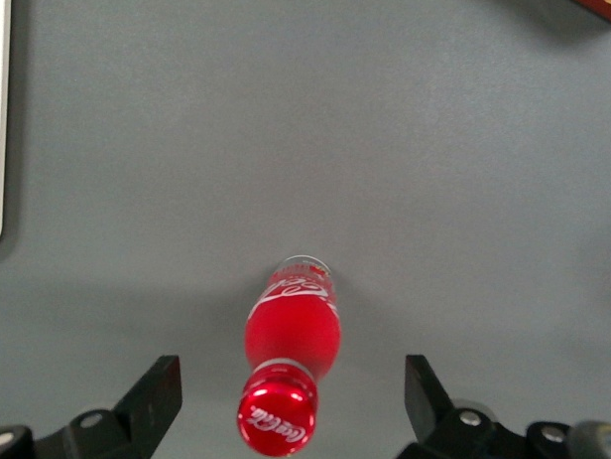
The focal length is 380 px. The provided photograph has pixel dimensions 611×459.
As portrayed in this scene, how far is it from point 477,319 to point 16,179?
1.290ft

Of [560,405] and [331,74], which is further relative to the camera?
[560,405]

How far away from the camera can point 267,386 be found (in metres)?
0.137

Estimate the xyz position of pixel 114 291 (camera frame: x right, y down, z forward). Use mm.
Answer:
(-157, 51, 316)

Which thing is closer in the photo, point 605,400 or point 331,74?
point 331,74

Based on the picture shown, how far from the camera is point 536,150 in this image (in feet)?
0.995

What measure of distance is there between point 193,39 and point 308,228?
0.172m

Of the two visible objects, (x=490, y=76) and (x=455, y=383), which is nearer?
(x=490, y=76)

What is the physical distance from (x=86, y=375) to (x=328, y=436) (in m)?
0.212

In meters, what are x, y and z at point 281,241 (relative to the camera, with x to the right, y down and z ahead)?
(-0.020, 0.010, 0.311)

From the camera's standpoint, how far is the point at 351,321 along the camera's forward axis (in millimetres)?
318

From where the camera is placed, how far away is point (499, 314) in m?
0.317

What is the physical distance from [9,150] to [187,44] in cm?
16.5

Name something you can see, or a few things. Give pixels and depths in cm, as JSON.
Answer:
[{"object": "coke bottle", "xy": [292, 335], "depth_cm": 18.9}]

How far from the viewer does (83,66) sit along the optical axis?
29.9 centimetres

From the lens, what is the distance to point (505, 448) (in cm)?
9.0

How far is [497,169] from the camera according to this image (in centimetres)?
30.5

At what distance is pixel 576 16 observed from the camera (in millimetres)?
293
